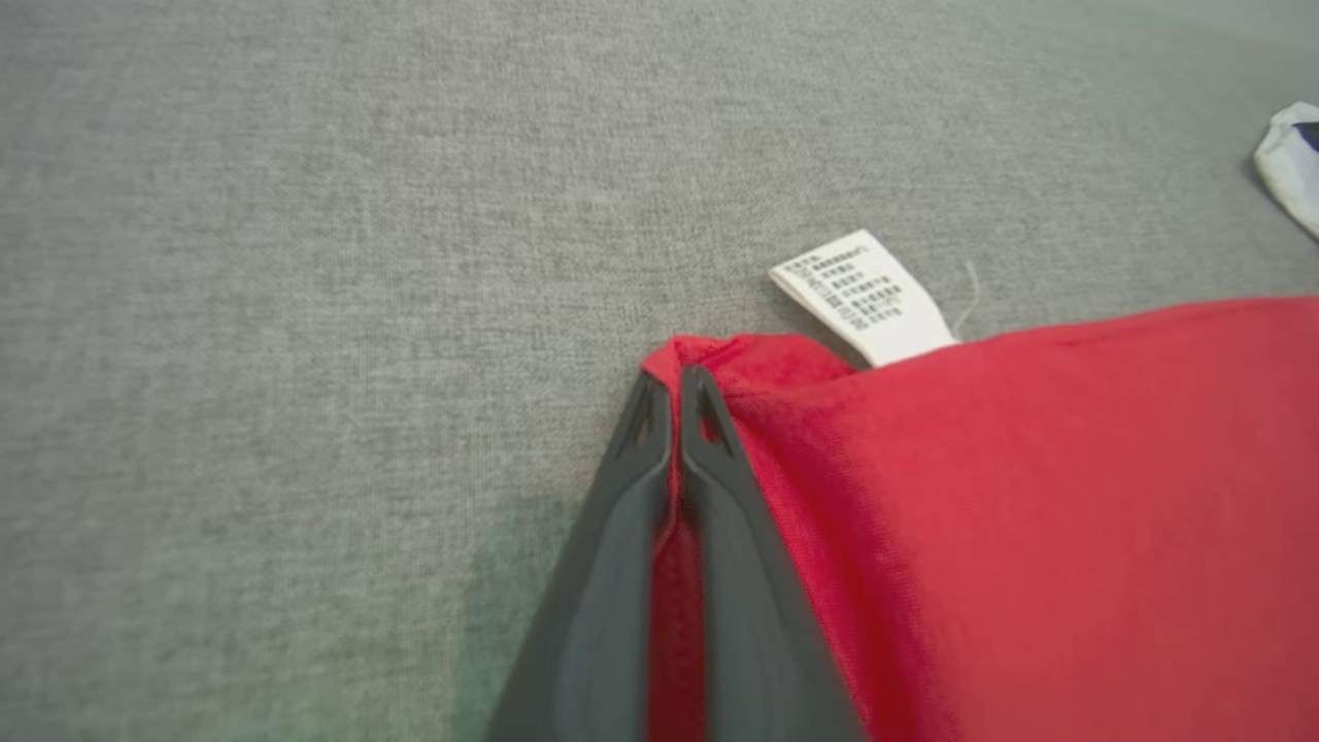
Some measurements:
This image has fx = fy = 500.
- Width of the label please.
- It measures about 0.030 metres.
